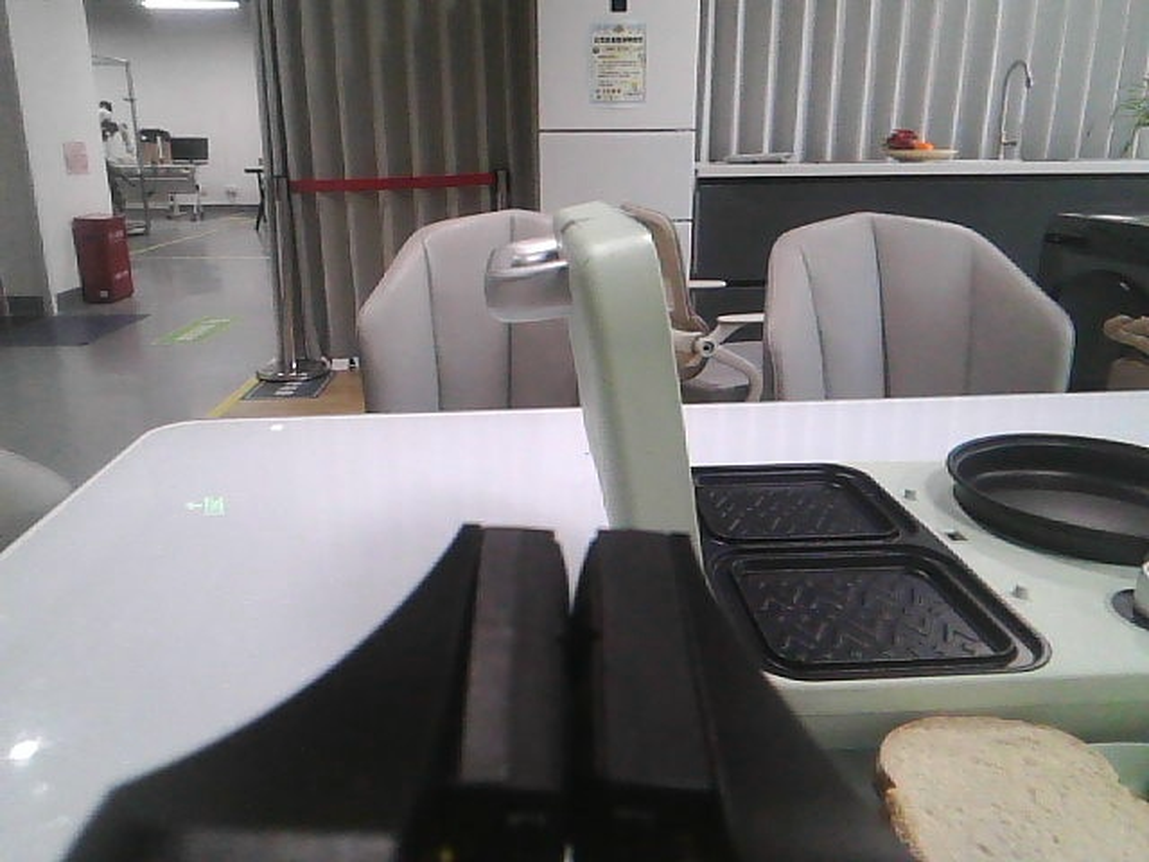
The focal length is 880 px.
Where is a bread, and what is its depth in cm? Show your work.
Pixel: (975, 789)
Opposite edges: (882, 789), (1126, 789)
Apparent span = 1126 - 882 = 244 px
True span ≈ 9.1 cm
Distance = focal length · true span / apparent span = 880 · 9.1 / 244 = 32.8 cm
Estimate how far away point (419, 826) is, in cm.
6.5
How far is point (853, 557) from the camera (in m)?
0.480
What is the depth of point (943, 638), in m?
0.409
